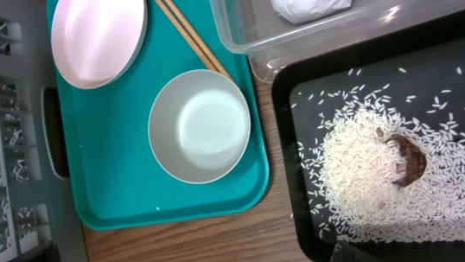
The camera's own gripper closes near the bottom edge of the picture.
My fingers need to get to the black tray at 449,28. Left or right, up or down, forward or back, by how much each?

Move 20.0 centimetres to the right, 7.0 centimetres up and 17.1 centimetres forward.

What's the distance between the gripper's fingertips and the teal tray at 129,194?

32.1 centimetres away.

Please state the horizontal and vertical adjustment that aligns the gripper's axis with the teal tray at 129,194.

To center the teal tray at 129,194 on the tool axis, the gripper moves 9.5 centimetres to the left and 14.8 centimetres down.

